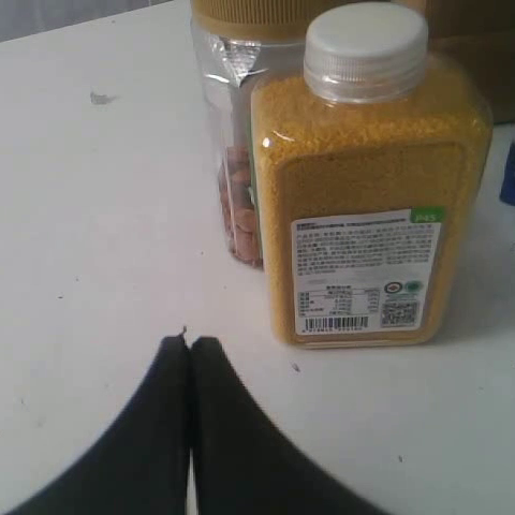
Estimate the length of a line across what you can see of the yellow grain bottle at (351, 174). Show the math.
Actual size ≈ 7.8 cm
Endpoints: (257, 178), (482, 169)
Size in the image = √((482 - 257)² + (178 - 169)²) = 225 px
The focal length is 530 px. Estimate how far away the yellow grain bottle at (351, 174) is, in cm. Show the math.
Depth = focal length × actual size / size in the image = 530 × 7.8 / 225 = 18.4 cm
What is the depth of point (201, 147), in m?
0.425
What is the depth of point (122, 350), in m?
0.289
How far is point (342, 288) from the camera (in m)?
0.234
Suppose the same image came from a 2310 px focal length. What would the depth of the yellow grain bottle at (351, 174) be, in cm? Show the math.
Depth = focal length × actual size / size in the image = 2310 × 7.8 / 225 = 80.1 cm
